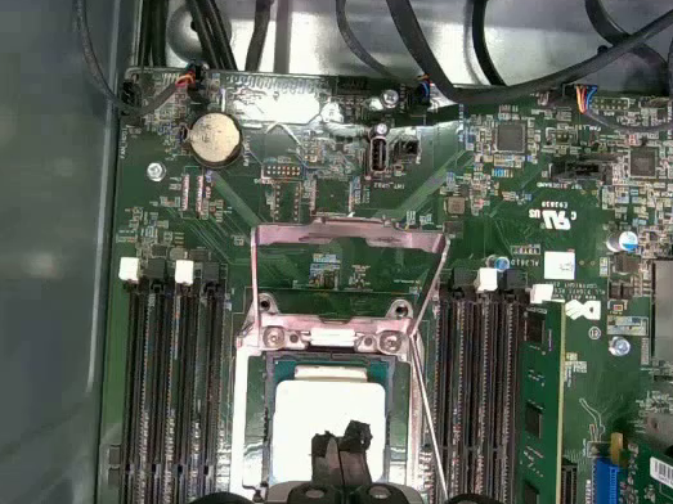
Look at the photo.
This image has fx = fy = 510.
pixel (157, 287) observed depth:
192 millimeters
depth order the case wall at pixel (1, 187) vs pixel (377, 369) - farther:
Pixel (377, 369)
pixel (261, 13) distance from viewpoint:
227 millimeters
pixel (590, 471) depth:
218 millimeters
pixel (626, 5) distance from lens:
242 millimeters
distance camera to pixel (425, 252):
215 millimeters
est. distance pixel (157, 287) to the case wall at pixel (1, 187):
74 millimeters
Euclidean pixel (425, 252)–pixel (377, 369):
52 millimeters
